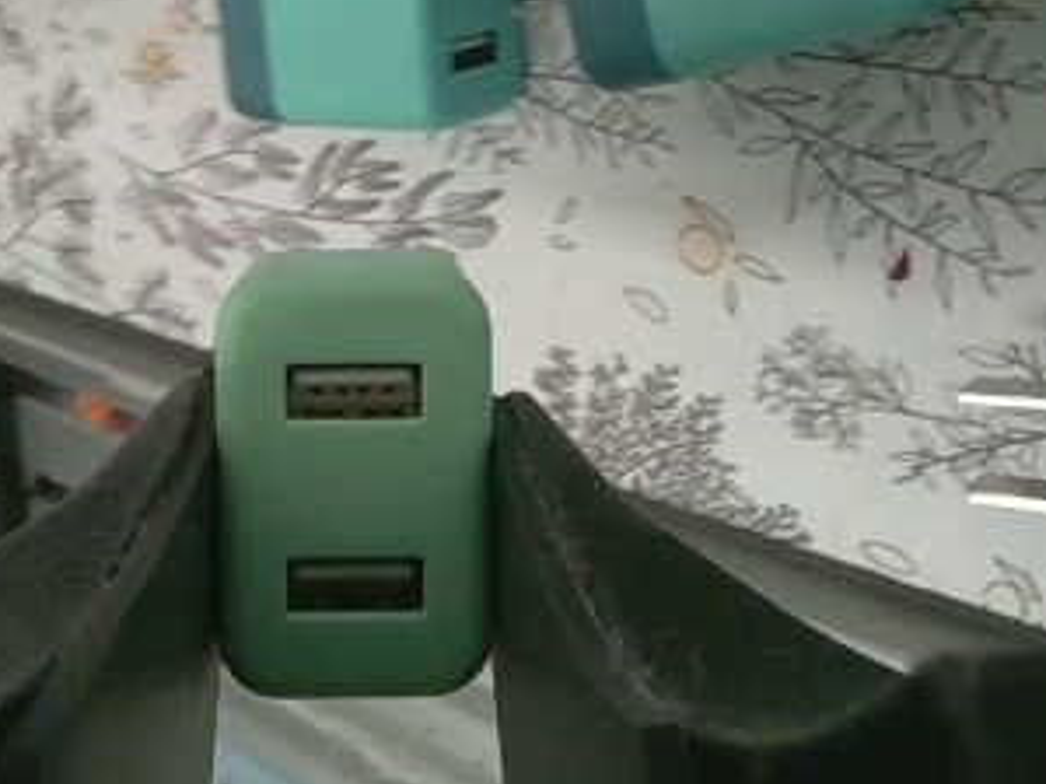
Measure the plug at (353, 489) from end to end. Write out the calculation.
Physical size ≈ 4.1 cm
Endpoints: (353, 253), (353, 694)
Size in pixels = 694 − 253 = 441 px
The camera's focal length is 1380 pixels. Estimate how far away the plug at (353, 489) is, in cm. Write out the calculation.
Depth = focal length × physical size ÷ size in pixels = 1380 × 4.1 ÷ 441 = 12.8 cm
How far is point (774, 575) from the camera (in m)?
0.213
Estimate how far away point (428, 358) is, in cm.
12.6
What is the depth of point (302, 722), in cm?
31.3
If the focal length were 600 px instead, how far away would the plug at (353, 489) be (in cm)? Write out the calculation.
Depth = focal length × physical size ÷ size in pixels = 600 × 4.1 ÷ 441 = 5.6 cm
